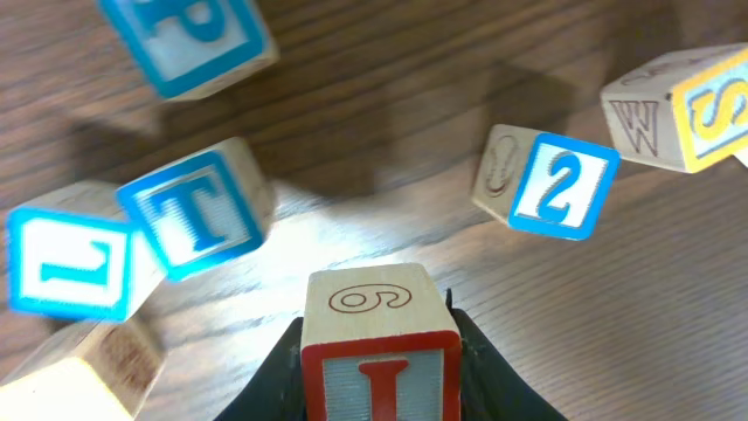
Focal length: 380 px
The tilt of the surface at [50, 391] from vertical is 85 deg.
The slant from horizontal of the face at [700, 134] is 1 deg.
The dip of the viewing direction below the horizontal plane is 71 deg.
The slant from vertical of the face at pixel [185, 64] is 89 deg.
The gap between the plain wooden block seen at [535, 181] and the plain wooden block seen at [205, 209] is 69 millimeters.
